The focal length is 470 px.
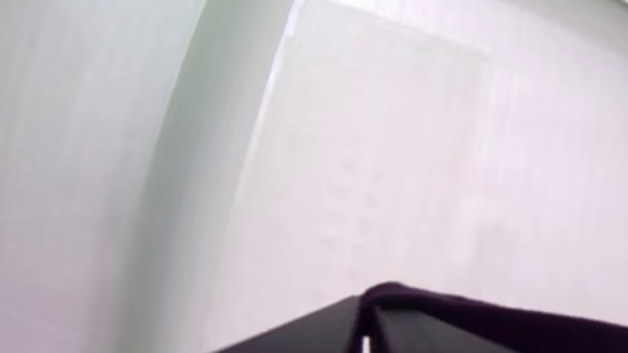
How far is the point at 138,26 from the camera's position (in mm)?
680

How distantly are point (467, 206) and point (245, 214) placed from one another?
341 mm

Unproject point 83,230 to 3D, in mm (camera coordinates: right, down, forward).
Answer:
(-351, 79, 644)

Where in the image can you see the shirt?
[559, 333]

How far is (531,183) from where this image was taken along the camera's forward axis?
716 millimetres

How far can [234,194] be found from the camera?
2.214 ft

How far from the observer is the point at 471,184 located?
70.7 cm

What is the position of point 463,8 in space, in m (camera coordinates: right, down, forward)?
(0.250, -0.289, 0.733)

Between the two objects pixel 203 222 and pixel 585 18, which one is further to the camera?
pixel 585 18

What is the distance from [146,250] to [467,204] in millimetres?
495

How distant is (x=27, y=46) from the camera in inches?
25.88

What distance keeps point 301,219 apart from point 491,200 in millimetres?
305

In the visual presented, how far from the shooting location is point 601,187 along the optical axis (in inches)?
28.60

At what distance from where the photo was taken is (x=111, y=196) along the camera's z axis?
0.65 metres

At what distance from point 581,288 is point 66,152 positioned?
2.897ft

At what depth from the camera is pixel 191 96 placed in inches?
26.77

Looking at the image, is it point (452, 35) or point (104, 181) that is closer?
point (104, 181)

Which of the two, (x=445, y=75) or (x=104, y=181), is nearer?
(x=104, y=181)
